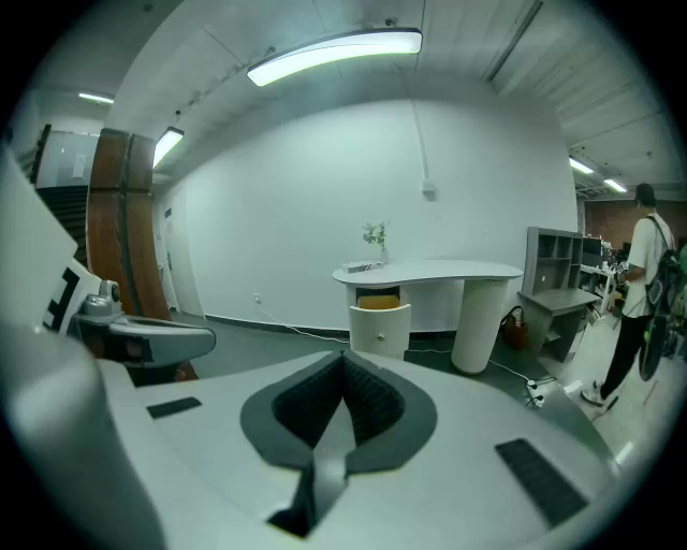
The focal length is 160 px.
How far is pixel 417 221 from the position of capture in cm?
115.7

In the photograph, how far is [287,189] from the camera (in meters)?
1.33

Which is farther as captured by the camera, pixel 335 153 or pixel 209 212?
pixel 209 212

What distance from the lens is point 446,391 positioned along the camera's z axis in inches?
2.18

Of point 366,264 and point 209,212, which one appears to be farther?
point 209,212

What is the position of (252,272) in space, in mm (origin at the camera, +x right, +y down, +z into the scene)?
(-980, -7, 1611)

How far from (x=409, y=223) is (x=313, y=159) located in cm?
96.9

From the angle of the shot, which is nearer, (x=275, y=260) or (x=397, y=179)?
(x=397, y=179)

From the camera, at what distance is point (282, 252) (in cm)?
147.1

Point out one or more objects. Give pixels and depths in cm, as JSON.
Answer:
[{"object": "drawer", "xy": [378, 319], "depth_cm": 59.3}]

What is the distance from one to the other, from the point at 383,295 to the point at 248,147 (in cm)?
197.4

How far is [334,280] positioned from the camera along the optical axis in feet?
4.65

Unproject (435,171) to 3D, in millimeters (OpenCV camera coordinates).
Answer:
(704, -782, 1028)

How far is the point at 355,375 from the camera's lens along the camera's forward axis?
3.48 inches

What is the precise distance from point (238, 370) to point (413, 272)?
156.1 centimetres

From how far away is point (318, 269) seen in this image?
142.6 cm

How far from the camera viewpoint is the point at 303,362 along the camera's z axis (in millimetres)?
90

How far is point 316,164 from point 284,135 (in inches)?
19.67
